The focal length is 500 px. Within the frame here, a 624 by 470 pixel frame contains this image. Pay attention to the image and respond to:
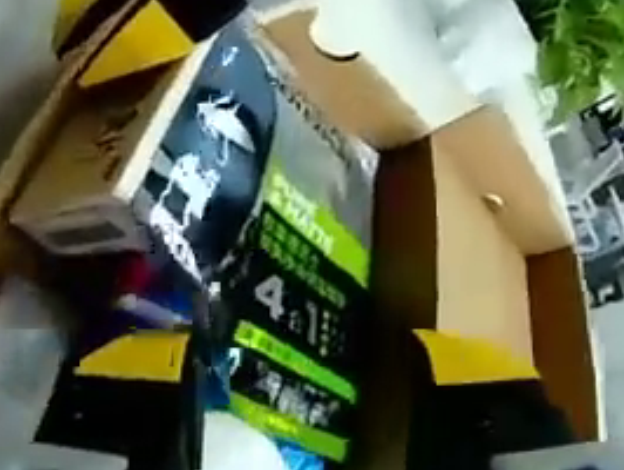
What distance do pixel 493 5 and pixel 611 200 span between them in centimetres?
283.0

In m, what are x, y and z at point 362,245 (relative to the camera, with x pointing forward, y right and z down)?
(0.225, 0.023, 0.005)

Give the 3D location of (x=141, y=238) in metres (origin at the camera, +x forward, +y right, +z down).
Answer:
(0.139, -0.049, 0.002)

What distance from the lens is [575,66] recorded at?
56.3 centimetres

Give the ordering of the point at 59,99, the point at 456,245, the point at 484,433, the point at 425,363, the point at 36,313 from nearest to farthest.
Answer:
the point at 484,433
the point at 425,363
the point at 36,313
the point at 59,99
the point at 456,245

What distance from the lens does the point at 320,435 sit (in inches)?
6.75

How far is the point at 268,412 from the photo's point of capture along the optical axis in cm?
15.6

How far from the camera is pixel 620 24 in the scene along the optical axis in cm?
51.1

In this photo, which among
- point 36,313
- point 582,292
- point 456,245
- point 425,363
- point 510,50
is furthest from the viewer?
point 510,50

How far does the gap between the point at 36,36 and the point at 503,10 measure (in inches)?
23.63

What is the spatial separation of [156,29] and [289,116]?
0.248ft

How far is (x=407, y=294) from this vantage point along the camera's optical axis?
21.0 cm

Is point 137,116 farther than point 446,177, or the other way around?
point 446,177

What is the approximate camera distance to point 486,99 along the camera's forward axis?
29.54 inches

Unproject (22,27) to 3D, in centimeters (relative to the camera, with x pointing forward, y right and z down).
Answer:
(18.3, -13.3, -8.8)

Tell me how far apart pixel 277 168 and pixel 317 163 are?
30 millimetres

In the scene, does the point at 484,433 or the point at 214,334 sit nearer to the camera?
the point at 484,433

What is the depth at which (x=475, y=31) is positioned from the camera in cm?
63.6

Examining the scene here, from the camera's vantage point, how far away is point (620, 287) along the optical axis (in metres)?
3.20

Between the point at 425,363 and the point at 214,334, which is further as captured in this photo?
the point at 214,334

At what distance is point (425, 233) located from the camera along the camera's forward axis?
0.726 ft

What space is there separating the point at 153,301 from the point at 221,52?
93 millimetres

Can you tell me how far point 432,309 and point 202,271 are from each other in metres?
0.10
